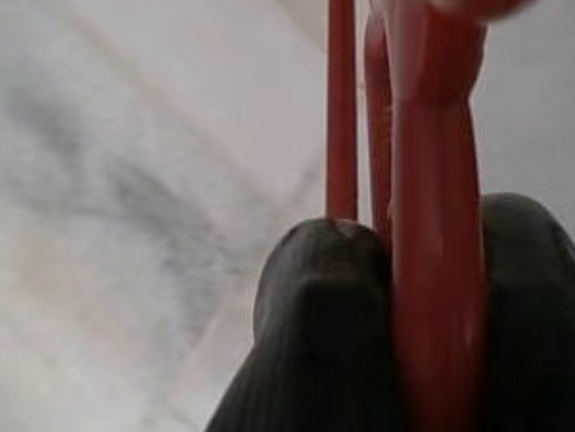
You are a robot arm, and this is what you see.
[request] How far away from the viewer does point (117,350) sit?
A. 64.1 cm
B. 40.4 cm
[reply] A
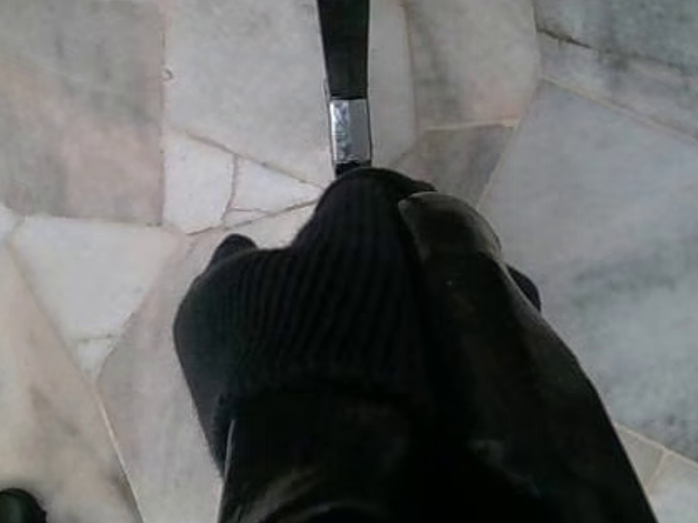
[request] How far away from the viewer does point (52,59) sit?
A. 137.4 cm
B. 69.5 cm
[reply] B
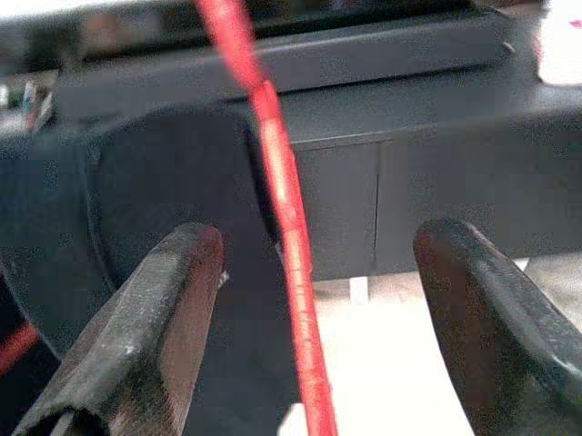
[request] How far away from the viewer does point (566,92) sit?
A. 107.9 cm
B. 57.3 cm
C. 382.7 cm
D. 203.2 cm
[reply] B
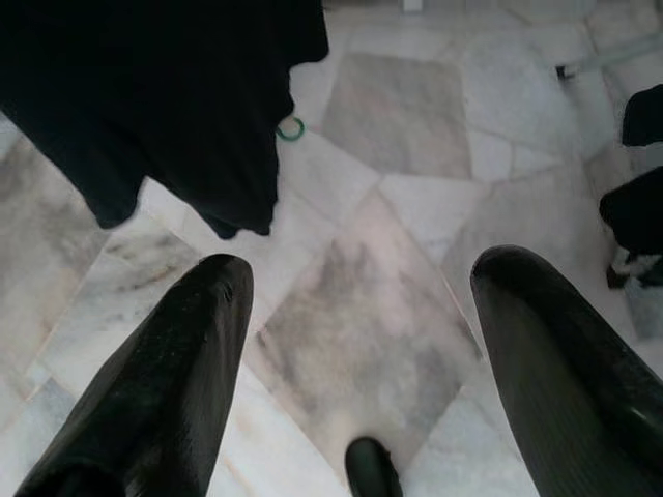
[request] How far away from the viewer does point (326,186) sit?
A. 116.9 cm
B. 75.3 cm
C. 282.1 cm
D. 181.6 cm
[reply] B
